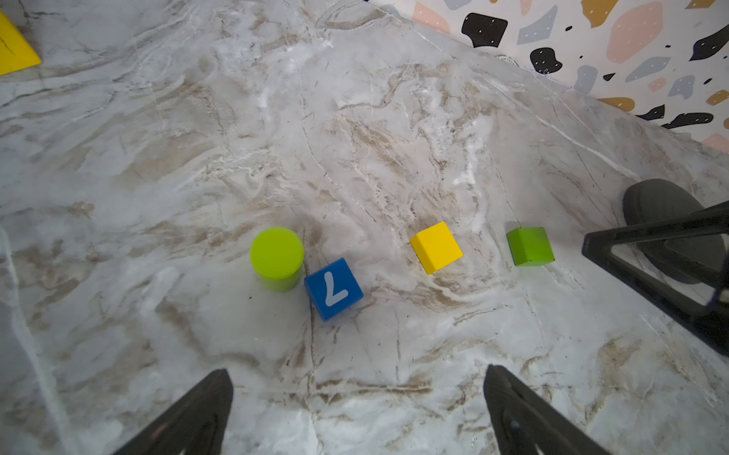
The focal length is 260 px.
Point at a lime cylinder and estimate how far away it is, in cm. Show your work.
Position in the image: (277, 248)
Edges: (250, 256), (303, 262)
Span in the image = sqrt((303 - 250)^2 + (262 - 256)^2) = 53 px
Actual span ≈ 2.9 cm
Distance from the camera = focal length * actual span / span in the image = 260 * 2.9 / 53 = 14.2 cm
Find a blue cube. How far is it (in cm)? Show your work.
Position in the image: (332, 286)
Edges: (313, 300), (354, 277)
Span in the image = sqrt((354 - 313)^2 + (300 - 277)^2) = 47 px
Actual span ≈ 3.0 cm
Distance from the camera = focal length * actual span / span in the image = 260 * 3.0 / 47 = 16.6 cm
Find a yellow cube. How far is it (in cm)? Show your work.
Position in the image: (434, 243)
Edges: (418, 257), (453, 237)
Span in the image = sqrt((453 - 418)^2 + (257 - 237)^2) = 40 px
Actual span ≈ 3.2 cm
Distance from the camera = focal length * actual span / span in the image = 260 * 3.2 / 40 = 20.8 cm
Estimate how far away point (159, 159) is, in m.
0.188
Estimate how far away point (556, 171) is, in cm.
28.5
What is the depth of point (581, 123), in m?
0.327
